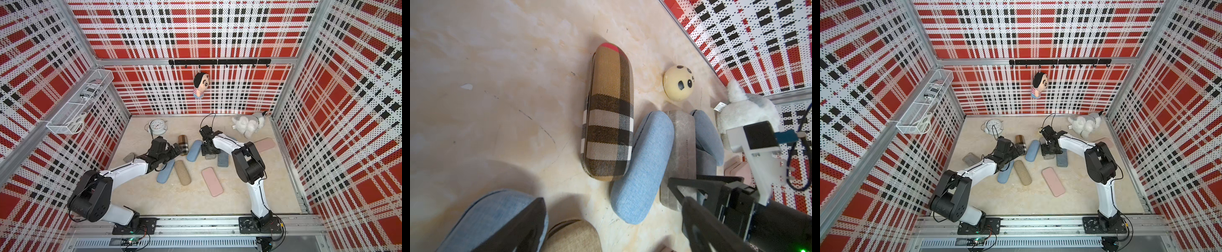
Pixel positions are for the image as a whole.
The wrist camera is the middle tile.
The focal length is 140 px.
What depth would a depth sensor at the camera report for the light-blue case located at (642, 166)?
18.3 cm

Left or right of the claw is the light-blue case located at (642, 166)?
right

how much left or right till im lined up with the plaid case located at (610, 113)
left: 0.3 cm

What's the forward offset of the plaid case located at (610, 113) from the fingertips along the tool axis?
8.2 cm

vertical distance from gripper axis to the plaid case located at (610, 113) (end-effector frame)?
up: 2.7 cm

